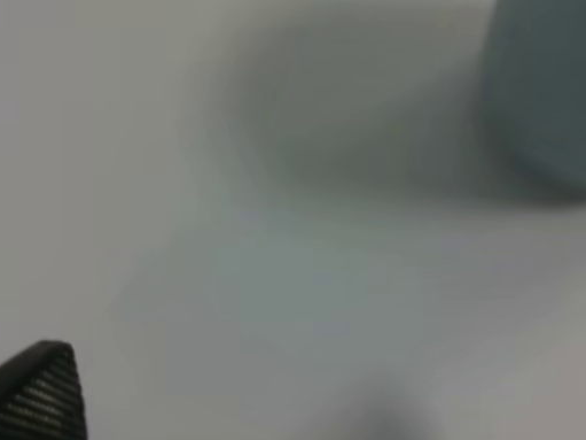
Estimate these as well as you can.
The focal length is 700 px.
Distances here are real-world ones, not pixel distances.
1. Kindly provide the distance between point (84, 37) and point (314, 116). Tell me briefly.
Best guess: 8.3 cm.
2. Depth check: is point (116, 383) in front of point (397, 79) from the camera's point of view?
Yes.
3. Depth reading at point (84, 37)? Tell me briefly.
About 23.3 cm from the camera.
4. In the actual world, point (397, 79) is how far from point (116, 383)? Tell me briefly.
Close to 12.1 cm.
